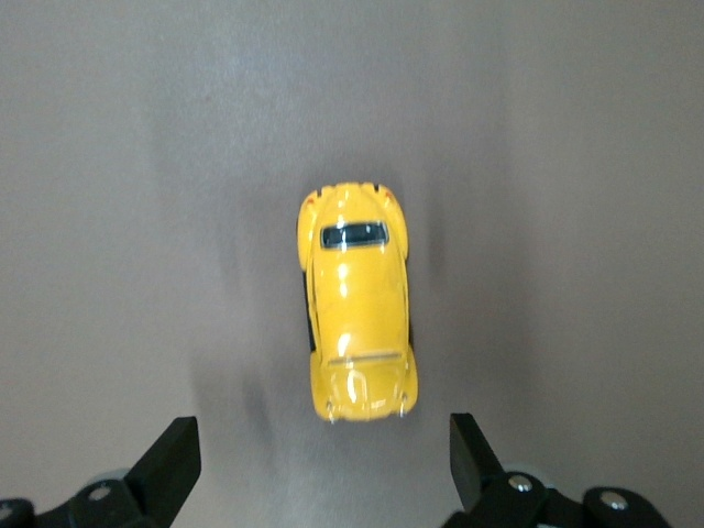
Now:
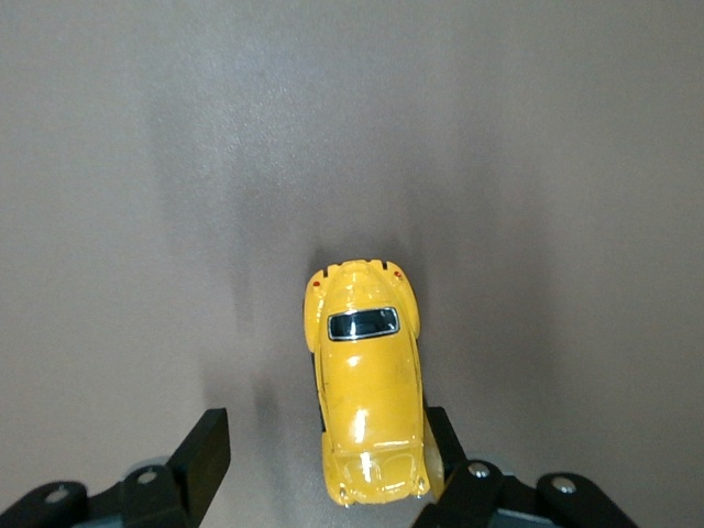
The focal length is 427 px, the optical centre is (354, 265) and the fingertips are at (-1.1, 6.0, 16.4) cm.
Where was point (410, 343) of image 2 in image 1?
[399, 260]
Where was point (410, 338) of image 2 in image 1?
[399, 255]
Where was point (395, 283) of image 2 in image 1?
[386, 204]
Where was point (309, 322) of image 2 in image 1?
[302, 240]
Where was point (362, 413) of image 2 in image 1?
[350, 318]
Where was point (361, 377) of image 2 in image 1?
[349, 283]
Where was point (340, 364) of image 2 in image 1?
[330, 271]
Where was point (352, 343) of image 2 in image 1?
[342, 252]
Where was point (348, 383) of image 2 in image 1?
[337, 289]
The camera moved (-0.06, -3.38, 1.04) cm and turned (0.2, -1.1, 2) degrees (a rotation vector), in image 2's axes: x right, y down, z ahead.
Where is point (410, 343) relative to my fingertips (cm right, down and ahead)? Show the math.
Same point in image 1: (399, 260)
Lens distortion: small
Without the rotation = (399, 260) rotated by (-0.2, 1.1, -2) degrees = (407, 260)
Disparity in y = 260 - 343 = -83 px
Pixels from centre = 260 - 265 = -5 px
Depth = (focal length * move down - pixels from centre * move ahead) / disparity = (427 * (-3.38) - (-5) * 1.04) / (-83) = (-1443.26 - (-5.2)) / (-83) = -1438.06 / (-83) = 17.3 cm
Right of the camera = (x - centre x) * depth / focal length = (410 - 354) * 17.3 / 427 = 2.3 cm
Down from the camera = (y - centre y) * depth / focal length = (343 - 265) * 17.3 / 427 = 3.2 cm
From the fingertips = (right, down, depth) - fingertips = (2.3, 3.2, 17.3) - (-1.1, 6.0, 16.4) = (3.4, -2.8, 0.9) cm
Between the fingers? no
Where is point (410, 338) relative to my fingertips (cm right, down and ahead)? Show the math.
Same point in image 1: (399, 255)
Lens distortion: small
Without the rotation = (399, 255) rotated by (-0.2, 1.1, -2) degrees = (407, 255)
Disparity in y = 255 - 338 = -83 px
Pixels from centre = 255 - 265 = -10 px
Depth = (focal length * move down - pixels from centre * move ahead) / disparity = (427 * (-3.38) - (-10) * 1.04) / (-83) = (-1443.26 - (-10.4)) / (-83) = -1432.86 / (-83) = 17.3 cm
Right of the camera = (x - centre x) * depth / focal length = (410 - 354) * 17.3 / 427 = 2.3 cm
Down from the camera = (y - centre y) * depth / focal length = (338 - 265) * 17.3 / 427 = 3.0 cm
From the fingertips = (right, down, depth) - fingertips = (2.3, 3.0, 17.3) - (-1.1, 6.0, 16.4) = (3.4, -3.0, 0.9) cm
Between the fingers? no
